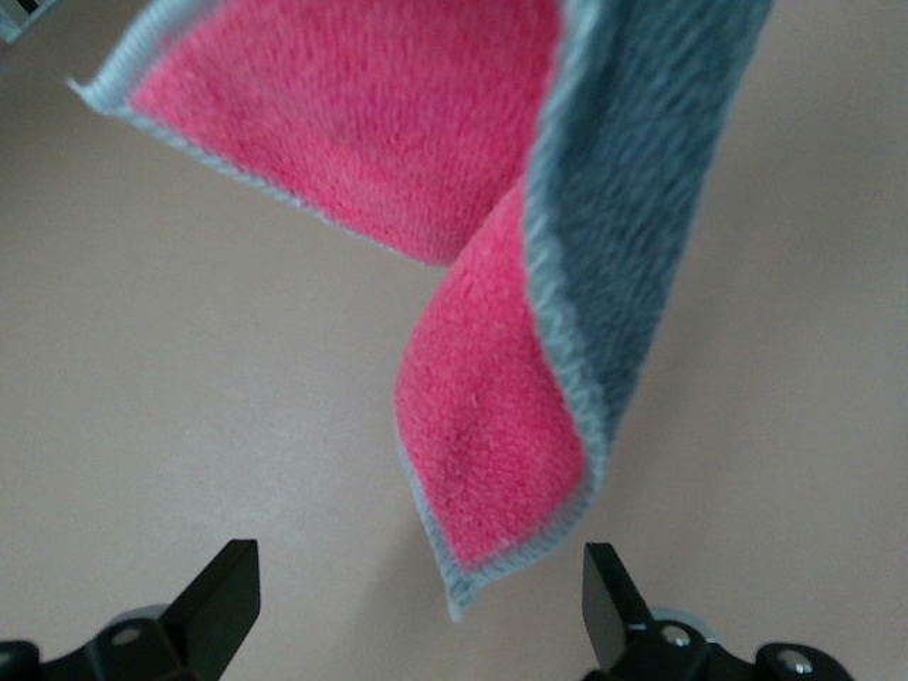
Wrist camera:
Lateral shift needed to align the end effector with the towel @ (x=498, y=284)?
0.018 metres to the right.
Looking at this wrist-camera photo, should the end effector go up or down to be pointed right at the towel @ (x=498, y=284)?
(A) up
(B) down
(A) up
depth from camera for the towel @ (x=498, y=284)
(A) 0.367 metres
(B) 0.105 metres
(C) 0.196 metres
(B) 0.105 metres
